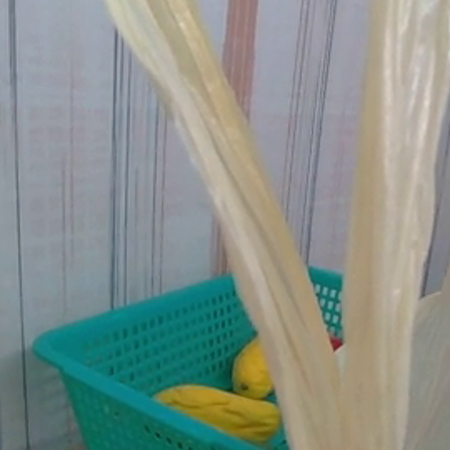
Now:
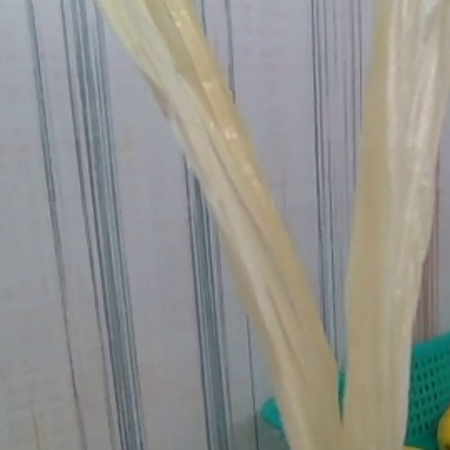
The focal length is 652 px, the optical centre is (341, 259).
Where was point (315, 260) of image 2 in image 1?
[106, 177]
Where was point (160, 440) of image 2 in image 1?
out of view
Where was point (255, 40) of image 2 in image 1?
out of view
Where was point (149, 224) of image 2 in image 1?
out of view
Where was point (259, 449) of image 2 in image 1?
[26, 391]
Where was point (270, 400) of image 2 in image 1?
[44, 335]
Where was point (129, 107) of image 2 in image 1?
out of view
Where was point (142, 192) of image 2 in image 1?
out of view
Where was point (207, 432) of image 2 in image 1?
out of view
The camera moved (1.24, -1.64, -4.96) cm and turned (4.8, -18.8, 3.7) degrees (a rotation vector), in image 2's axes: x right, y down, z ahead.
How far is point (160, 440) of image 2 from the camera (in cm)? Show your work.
Same point in image 1: out of view, so can't triangulate
Depth by eye: about 58.9 cm
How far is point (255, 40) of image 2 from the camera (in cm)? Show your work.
Same point in image 1: out of view, so can't triangulate
Depth by eye: about 58.5 cm
